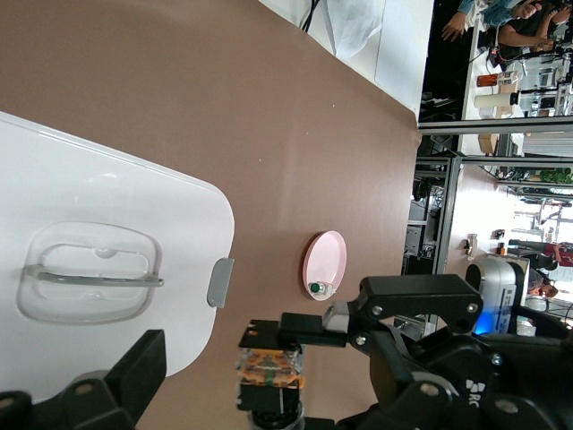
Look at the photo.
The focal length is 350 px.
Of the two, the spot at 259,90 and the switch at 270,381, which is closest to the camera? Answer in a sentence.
Checking the spot at 259,90 against the switch at 270,381, the one with less depth is the switch at 270,381.

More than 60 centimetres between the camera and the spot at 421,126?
yes

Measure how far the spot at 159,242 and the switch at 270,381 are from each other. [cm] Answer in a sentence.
The straight-line distance between the spot at 159,242 and the switch at 270,381 is 22.2 centimetres.

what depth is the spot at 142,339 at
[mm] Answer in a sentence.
The spot at 142,339 sits 138 millimetres from the camera.

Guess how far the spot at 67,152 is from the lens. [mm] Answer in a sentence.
From where the picture was taken, the spot at 67,152 is about 296 millimetres away.

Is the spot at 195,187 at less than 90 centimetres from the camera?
yes

